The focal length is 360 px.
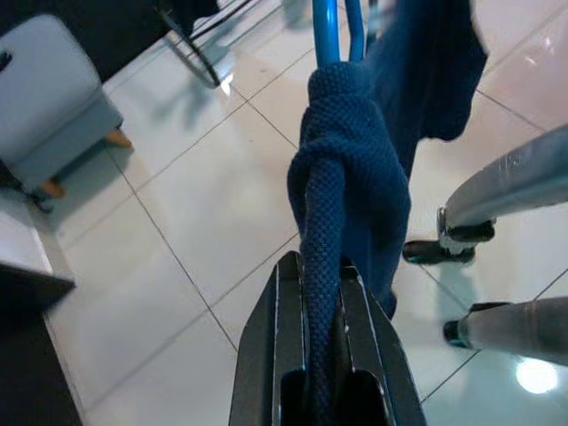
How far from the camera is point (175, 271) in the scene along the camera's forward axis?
3.851 ft

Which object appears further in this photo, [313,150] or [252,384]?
[313,150]

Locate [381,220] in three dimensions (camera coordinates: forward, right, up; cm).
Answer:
(10.6, 2.8, -0.3)

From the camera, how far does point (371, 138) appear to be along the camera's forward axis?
92 mm

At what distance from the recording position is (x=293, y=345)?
6.8cm

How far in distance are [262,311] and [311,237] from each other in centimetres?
2.0

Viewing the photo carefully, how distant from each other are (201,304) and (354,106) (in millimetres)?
1099

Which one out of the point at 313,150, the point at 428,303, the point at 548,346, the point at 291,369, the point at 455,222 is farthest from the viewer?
the point at 428,303

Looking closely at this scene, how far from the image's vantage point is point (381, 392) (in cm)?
6.2

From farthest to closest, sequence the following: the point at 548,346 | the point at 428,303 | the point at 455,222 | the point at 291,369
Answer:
1. the point at 428,303
2. the point at 455,222
3. the point at 548,346
4. the point at 291,369

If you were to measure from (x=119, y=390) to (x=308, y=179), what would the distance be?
1.217m

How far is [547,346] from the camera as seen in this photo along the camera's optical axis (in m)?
0.446

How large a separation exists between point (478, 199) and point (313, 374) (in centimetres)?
64.3

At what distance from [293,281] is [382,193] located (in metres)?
0.035

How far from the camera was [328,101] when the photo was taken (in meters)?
0.094

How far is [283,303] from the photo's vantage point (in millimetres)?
77

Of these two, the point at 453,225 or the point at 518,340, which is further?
the point at 453,225

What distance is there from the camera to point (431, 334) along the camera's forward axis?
93.4 cm

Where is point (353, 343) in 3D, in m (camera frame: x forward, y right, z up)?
(0.068, 0.013, -0.025)

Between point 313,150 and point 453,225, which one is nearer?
point 313,150

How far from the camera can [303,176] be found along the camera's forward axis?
93 millimetres

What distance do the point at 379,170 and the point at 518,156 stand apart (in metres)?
0.550

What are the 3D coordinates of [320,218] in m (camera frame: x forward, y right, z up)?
(0.083, 0.008, -0.002)
